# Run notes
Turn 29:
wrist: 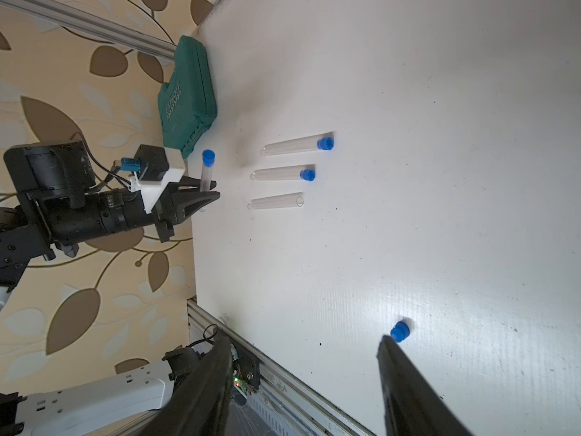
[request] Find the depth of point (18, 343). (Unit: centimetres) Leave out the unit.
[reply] 58.1
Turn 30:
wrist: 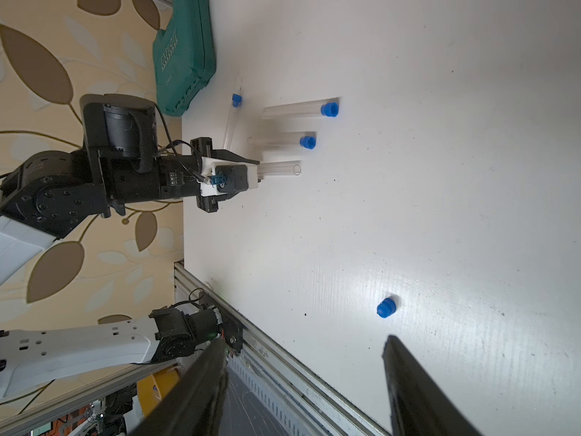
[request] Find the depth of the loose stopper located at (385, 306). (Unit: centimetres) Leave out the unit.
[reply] 26.6
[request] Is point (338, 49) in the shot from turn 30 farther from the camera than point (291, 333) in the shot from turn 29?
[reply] no
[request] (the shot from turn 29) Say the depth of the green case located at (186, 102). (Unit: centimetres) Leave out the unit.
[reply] 55.6
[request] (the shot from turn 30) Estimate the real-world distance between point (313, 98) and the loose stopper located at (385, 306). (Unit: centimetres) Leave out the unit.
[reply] 25.9
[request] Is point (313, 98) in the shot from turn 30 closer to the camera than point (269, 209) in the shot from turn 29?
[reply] yes
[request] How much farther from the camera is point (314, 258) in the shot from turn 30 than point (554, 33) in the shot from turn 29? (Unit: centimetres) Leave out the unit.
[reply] 18.2
